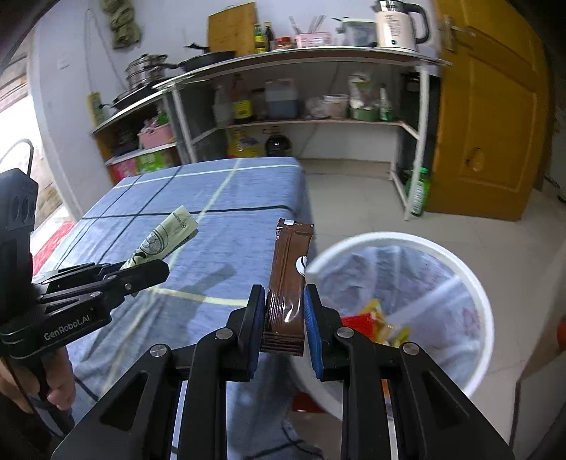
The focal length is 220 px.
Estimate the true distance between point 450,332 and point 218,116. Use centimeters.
About 125.6 centimeters
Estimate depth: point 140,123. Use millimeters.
About 912 millimeters
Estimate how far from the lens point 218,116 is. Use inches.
About 39.8 inches
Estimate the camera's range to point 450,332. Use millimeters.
About 205 millimeters
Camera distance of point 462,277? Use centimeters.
About 20.4 centimeters
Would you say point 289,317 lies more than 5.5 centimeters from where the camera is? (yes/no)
Yes
